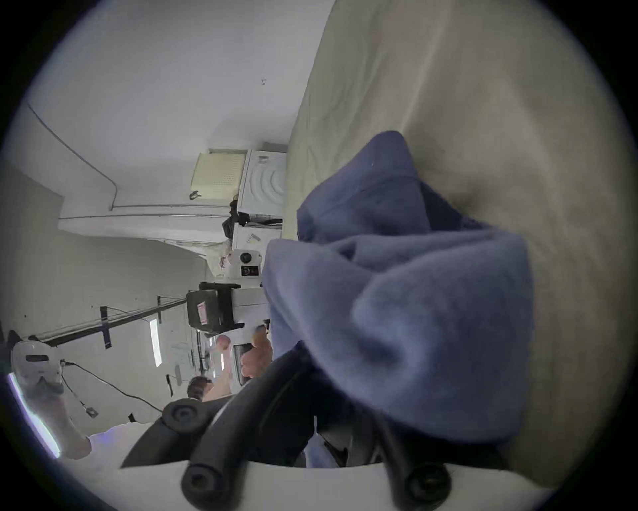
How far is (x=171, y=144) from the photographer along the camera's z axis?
1.20 metres

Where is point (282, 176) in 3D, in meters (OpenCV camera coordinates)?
(-0.274, -0.604, 1.341)

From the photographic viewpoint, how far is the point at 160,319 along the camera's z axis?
12.634 ft

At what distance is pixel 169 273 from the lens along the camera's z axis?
4342 millimetres

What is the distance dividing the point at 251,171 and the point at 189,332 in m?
4.94

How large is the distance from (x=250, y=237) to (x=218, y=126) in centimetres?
95.1

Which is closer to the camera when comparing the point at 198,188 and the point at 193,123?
the point at 193,123

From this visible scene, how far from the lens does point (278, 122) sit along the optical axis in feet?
3.76

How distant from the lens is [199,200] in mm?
1950

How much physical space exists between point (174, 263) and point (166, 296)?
1019 millimetres

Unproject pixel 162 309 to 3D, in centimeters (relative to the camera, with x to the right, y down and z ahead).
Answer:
(-431.4, 147.3, 389.8)

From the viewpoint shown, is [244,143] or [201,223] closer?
[244,143]

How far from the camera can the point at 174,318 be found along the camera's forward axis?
402.8 cm

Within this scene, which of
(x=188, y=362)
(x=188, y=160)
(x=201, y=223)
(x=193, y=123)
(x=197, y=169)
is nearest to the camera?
(x=193, y=123)

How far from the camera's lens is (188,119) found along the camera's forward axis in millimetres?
958

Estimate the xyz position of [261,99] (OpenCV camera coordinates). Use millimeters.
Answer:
(-377, -1014, 918)

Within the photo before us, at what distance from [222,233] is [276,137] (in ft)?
4.20

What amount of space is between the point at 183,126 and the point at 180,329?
5069mm

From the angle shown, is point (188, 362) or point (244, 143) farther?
point (188, 362)

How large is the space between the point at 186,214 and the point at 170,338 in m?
4.23

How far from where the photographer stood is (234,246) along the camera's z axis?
1.21 metres

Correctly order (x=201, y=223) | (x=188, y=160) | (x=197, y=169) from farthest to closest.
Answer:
(x=201, y=223)
(x=188, y=160)
(x=197, y=169)

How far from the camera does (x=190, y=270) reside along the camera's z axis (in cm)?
497.2
